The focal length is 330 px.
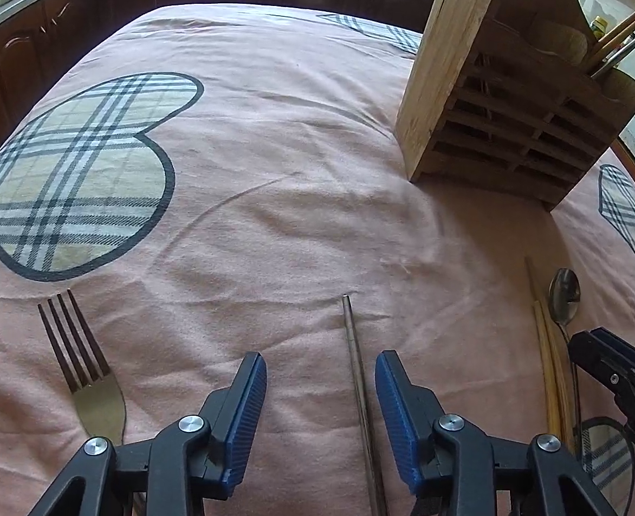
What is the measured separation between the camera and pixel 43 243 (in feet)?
0.480

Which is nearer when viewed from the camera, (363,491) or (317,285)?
(363,491)

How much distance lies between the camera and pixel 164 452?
6.5cm

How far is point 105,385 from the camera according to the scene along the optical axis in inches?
4.69

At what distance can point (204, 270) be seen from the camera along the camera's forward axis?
15.8 cm

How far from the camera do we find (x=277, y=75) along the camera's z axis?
27.6cm

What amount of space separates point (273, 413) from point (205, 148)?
0.546ft

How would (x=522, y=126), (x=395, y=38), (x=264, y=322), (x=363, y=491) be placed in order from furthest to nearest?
(x=395, y=38) → (x=522, y=126) → (x=264, y=322) → (x=363, y=491)

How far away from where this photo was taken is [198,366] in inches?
5.23

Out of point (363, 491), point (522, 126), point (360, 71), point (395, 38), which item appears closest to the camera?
point (363, 491)

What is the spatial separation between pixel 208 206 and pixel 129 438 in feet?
0.416

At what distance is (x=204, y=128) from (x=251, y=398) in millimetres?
190

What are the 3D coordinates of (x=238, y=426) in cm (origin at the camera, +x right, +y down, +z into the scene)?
(-2.2, 4.6, 8.2)

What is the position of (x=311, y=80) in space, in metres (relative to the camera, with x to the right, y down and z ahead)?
(-0.006, -0.163, 0.278)

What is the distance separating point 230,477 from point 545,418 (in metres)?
0.178

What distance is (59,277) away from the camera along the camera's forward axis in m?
0.138

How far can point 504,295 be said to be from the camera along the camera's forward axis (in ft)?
0.612

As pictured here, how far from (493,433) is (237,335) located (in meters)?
0.138

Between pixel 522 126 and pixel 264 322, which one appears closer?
pixel 264 322

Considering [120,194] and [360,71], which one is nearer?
[120,194]

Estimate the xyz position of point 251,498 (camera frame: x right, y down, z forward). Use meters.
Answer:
(-0.027, 0.095, 0.106)

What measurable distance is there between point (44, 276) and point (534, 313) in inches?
11.57

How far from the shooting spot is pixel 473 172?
0.727ft
